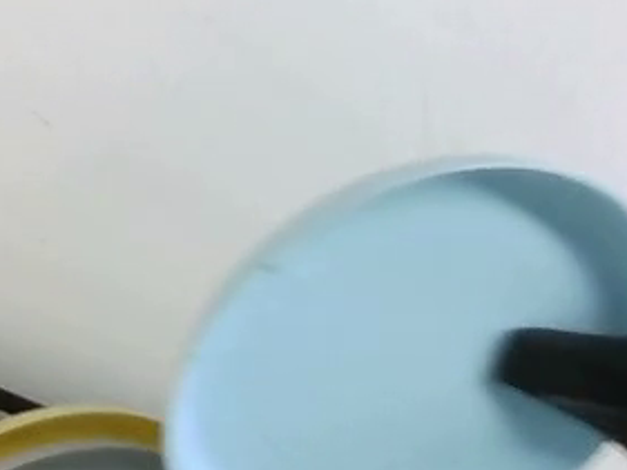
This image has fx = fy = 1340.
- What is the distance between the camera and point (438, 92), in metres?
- 0.767 m
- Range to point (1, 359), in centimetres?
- 74.5 cm
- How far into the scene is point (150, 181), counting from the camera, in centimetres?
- 73.1 cm
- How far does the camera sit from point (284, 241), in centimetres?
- 45.0 cm
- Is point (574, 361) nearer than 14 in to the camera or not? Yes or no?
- No
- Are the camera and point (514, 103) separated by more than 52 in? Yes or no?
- No
